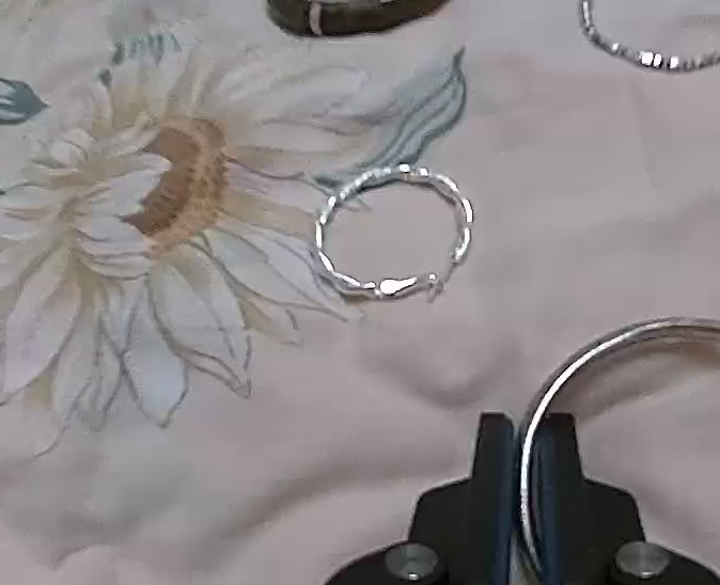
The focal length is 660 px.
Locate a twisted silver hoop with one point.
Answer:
(391, 231)

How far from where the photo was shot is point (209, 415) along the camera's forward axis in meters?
0.137

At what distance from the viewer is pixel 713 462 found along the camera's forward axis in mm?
109

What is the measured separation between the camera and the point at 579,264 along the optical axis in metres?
0.137

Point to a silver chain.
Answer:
(663, 56)

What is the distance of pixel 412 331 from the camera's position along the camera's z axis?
138 millimetres

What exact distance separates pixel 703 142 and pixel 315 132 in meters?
0.102

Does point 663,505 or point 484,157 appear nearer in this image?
point 663,505

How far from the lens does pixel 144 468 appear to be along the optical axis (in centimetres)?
13.4

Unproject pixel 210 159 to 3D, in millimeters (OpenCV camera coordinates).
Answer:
(-42, -35, 176)

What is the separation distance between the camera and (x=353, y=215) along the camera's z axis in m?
0.157

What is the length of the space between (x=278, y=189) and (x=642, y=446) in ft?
0.347

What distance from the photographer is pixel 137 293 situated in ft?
0.511

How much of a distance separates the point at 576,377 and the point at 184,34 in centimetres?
17.8

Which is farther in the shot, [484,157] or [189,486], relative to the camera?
[484,157]

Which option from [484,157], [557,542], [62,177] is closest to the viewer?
[557,542]

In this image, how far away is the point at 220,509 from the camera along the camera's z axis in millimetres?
127

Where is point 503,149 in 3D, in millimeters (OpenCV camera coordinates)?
(35, -36, 158)

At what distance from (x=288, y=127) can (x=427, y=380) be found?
84 mm
